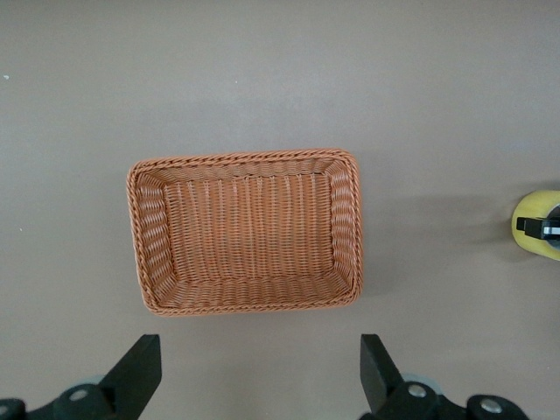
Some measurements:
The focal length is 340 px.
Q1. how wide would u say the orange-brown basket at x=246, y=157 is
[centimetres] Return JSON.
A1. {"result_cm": 23.9}

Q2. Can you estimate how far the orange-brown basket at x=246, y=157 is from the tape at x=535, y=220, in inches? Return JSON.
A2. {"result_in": 17.7}

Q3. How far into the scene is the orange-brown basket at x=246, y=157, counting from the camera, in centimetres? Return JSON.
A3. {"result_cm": 49.3}

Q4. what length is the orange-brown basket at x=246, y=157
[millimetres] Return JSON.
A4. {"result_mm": 341}

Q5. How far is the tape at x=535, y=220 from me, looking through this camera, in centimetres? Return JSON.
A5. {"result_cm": 51.3}

